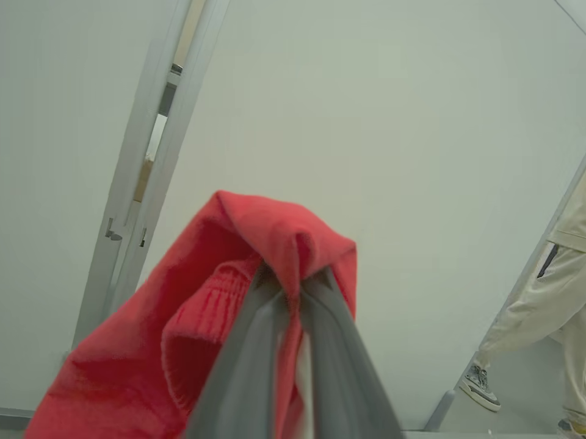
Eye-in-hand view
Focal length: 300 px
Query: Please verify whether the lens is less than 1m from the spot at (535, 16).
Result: Yes.
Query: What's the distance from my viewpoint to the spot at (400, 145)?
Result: 0.622m.
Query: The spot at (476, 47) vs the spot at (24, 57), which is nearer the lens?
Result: The spot at (24, 57).
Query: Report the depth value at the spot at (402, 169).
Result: 0.640m.
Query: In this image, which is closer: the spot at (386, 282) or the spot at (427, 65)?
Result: The spot at (427, 65).
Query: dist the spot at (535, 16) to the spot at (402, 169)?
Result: 0.455m.
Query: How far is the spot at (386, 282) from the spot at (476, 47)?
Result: 0.539m.
